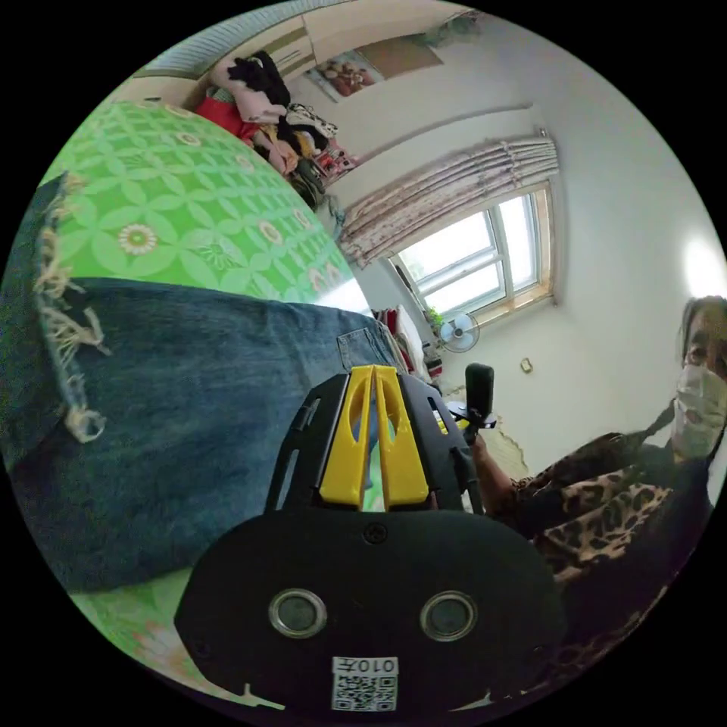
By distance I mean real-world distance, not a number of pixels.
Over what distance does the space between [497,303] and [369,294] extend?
228.7 centimetres

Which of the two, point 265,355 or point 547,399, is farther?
point 547,399

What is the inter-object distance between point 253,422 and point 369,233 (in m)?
2.038

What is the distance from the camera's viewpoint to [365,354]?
0.436 metres

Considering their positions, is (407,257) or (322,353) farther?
(407,257)

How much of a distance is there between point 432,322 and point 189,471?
10.518 ft

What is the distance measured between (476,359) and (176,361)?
3.561 meters

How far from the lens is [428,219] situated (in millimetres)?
1704

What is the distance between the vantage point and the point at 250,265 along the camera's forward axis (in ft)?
0.879

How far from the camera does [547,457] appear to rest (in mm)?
2039

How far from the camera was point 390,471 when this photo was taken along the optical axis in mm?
70

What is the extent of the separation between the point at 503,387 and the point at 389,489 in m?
3.412

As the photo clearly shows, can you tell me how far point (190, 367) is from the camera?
0.478 feet

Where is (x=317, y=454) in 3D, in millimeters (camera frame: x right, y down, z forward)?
(-18, 31, 74)

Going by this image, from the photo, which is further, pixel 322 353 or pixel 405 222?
pixel 405 222

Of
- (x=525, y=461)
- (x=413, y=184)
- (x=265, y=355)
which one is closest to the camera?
(x=265, y=355)

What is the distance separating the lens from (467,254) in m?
2.481

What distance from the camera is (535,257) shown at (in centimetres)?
238.3

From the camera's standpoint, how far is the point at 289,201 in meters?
0.481

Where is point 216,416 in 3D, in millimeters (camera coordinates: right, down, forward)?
(-129, 39, 155)

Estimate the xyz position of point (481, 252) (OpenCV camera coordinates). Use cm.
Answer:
(161.3, -166.8, 245.0)

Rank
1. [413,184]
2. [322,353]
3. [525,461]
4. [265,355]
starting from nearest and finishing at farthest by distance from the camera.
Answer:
[265,355] → [322,353] → [413,184] → [525,461]

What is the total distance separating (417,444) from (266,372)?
0.635 feet
